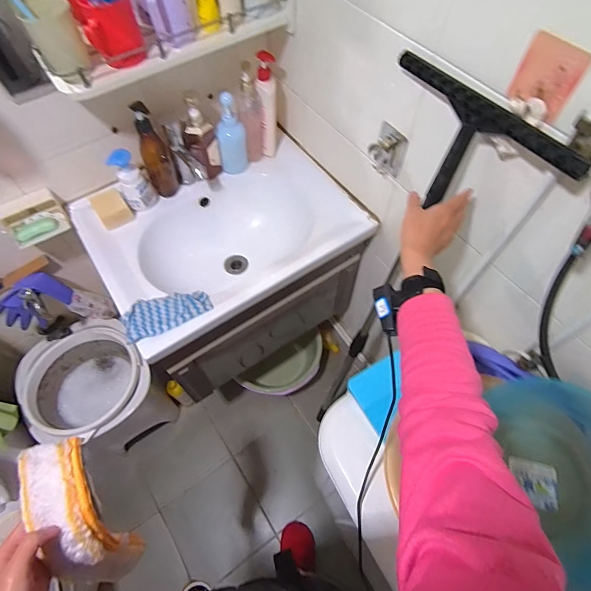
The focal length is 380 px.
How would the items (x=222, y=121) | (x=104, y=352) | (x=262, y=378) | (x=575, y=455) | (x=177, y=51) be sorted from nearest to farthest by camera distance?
(x=575, y=455) → (x=177, y=51) → (x=222, y=121) → (x=104, y=352) → (x=262, y=378)

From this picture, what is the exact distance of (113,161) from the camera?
2.766ft

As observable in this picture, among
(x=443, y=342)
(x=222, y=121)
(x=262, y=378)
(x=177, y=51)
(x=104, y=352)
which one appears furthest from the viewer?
(x=262, y=378)

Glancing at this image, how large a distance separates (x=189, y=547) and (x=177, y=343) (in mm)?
970

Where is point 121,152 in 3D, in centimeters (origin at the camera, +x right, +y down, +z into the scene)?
(-39.0, -32.1, 84.1)

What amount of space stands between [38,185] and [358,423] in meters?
0.89

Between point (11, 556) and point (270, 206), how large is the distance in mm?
879

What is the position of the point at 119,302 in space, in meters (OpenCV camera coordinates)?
(-0.372, 0.015, 0.795)

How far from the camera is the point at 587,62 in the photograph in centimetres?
42.4

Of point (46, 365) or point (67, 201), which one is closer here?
point (67, 201)

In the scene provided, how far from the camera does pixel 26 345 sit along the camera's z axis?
1179 millimetres

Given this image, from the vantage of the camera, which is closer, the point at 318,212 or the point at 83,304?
the point at 318,212

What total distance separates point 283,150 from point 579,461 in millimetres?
942

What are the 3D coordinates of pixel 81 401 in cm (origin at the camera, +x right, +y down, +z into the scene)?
(-67.7, 33.6, 118.7)

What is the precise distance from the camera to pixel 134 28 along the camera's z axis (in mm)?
702

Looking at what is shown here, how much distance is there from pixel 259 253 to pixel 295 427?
768mm

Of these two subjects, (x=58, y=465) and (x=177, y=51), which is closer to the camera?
(x=58, y=465)

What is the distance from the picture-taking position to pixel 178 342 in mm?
769

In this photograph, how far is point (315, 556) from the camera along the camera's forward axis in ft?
4.15

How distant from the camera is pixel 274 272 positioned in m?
0.83

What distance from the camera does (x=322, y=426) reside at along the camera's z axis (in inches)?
29.95

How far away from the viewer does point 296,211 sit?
1.05m

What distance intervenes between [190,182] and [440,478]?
939mm
